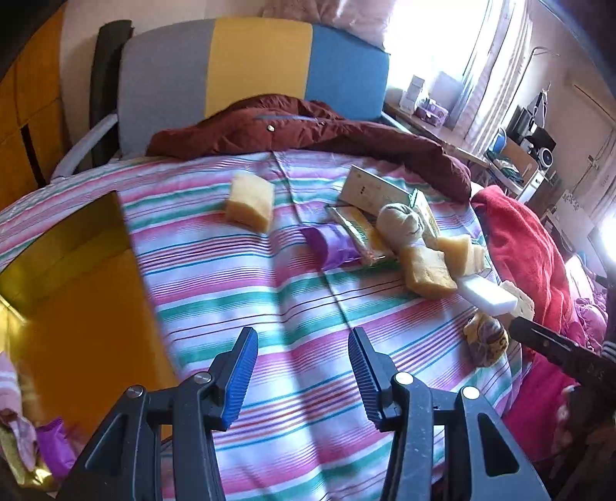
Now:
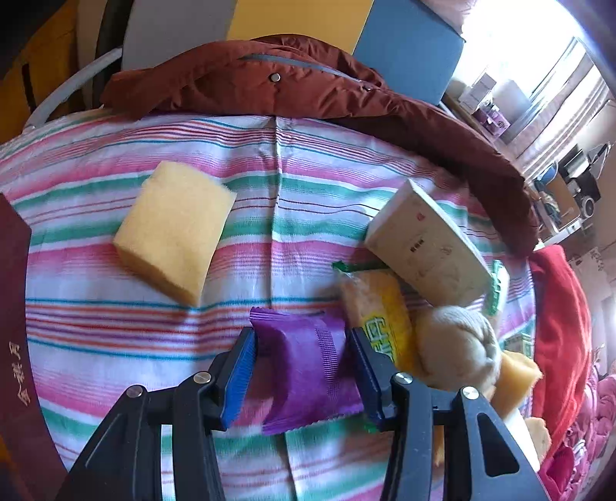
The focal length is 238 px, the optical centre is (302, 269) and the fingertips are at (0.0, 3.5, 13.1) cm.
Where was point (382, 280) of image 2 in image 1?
[351, 210]
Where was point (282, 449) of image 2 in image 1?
[327, 285]
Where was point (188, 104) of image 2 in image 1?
[222, 149]
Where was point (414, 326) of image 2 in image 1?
[374, 226]
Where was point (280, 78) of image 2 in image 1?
[273, 128]
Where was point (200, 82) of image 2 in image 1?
[230, 136]
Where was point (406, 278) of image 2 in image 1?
[364, 209]
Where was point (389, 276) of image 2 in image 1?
[354, 208]
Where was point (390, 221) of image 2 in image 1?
[346, 183]
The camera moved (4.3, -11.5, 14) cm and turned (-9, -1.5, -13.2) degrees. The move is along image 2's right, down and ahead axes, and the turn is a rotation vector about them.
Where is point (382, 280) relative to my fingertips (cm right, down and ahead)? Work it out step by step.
In image 1: (351, 210)
Lens distortion: small
With the camera's turn undone = (351, 210) rotated by (9, 1.5, 13.2) degrees = (377, 183)
Parallax in y = 183 − 280 = -97 px
Pixels from centre = 183 − 269 = -86 px
Depth = (focal length × move down − pixels from centre × move ahead) / parallax = (238 × (-11.5) − (-86) × 14) / (-97) = (-2737 − (-1204)) / (-97) = -1533 / (-97) = 15.8 cm
Right of the camera ≈ 5.6 cm
Down from the camera ≈ 0.8 cm
From the fingertips = (right, down, depth) − fingertips = (5.6, 0.8, 15.8) − (0.0, 3.5, 13.1) = (5.6, -2.7, 2.7) cm
Is that point where the fingertips would close? no
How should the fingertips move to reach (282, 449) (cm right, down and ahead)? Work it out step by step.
In image 1: (327, 285)
Lens distortion: too large to triangulate
Depth ≈ 10.3 cm
Right of the camera ≈ -1.1 cm
Down from the camera ≈ 9.9 cm
From the fingertips = (right, down, depth) − fingertips = (-1.1, 9.9, 10.3) − (0.0, 3.5, 13.1) = (-1.1, 6.4, -2.8) cm
Is that point where the fingertips would close? no
